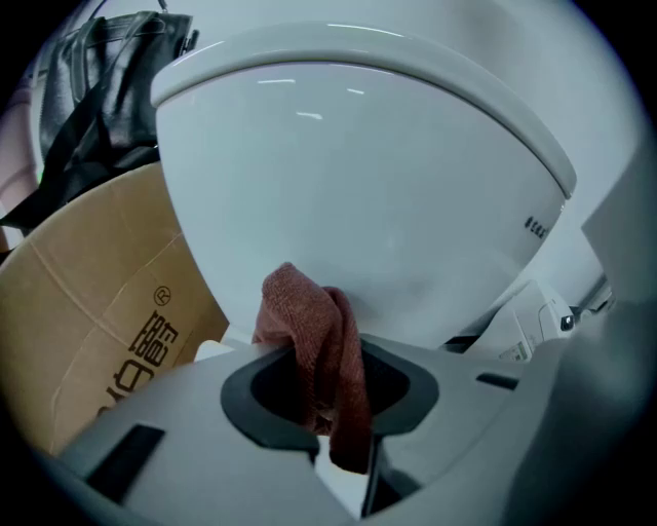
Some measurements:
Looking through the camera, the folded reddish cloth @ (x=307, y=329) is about 78 mm away.
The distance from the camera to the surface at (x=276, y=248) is 109 mm.
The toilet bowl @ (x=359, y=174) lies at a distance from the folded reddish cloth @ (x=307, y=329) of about 85 mm.
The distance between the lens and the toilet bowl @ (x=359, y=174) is 71 mm.
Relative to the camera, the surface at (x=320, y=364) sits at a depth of 77 mm.
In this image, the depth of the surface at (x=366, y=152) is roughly 64 mm.
